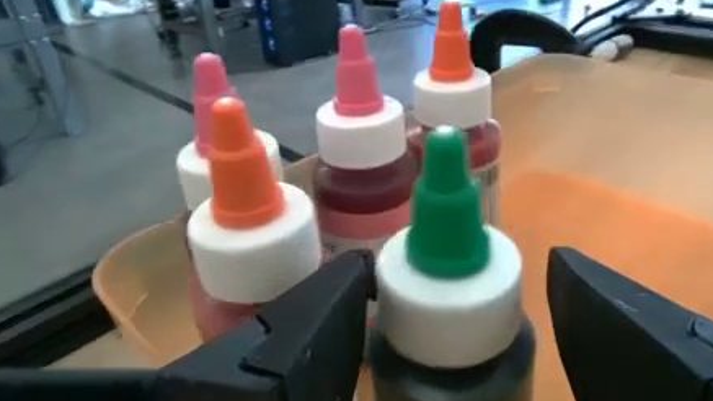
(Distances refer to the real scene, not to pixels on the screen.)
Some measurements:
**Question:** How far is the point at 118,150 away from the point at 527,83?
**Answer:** approximately 241 centimetres

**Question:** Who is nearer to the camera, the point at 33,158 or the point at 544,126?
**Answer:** the point at 544,126

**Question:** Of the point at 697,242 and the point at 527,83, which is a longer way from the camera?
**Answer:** the point at 527,83

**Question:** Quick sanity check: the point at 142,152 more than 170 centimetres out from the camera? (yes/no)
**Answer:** yes

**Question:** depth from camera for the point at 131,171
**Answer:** approximately 223 centimetres

